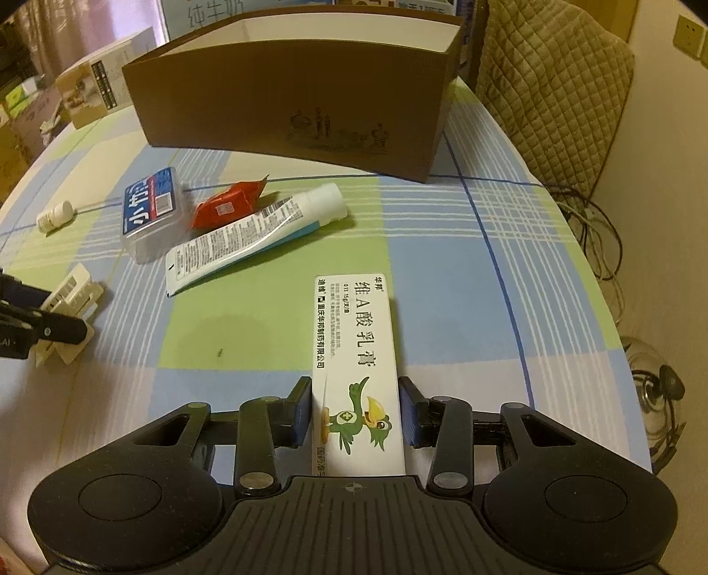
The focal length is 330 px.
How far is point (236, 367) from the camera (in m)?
0.18
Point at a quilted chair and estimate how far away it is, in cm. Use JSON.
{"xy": [553, 89], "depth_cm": 48.8}
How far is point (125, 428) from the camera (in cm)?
15.6
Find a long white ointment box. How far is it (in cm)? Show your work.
Pixel: (354, 336)
Endpoints: (313, 379), (397, 373)
Apparent size = sqrt((397 - 313)^2 + (379 - 373)^2) = 84 px
Actual size: about 3.4 cm
Depth = focal length * actual size / apparent size = 330 * 3.4 / 84 = 13.4 cm
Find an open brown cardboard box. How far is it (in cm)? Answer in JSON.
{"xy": [288, 102], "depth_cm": 23.4}
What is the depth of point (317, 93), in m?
0.22
